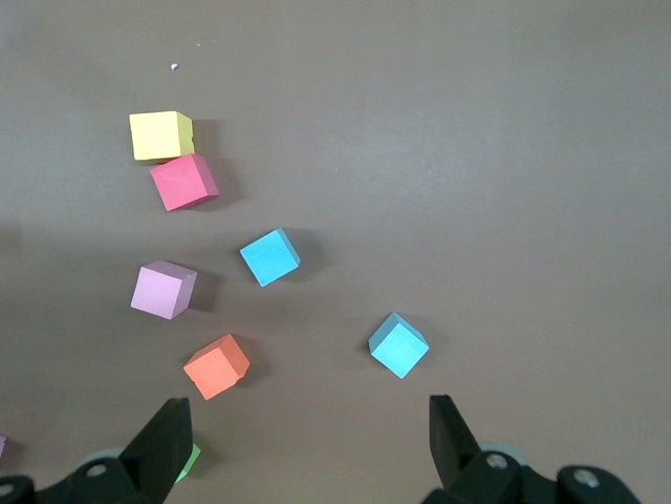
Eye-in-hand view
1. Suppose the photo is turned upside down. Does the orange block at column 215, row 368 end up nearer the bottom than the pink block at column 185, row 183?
No.
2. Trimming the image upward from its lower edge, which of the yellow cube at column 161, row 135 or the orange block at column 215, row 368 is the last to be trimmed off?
The yellow cube.
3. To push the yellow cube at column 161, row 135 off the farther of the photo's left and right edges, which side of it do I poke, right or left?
Left.
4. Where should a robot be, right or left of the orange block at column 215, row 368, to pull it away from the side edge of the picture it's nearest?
Right.
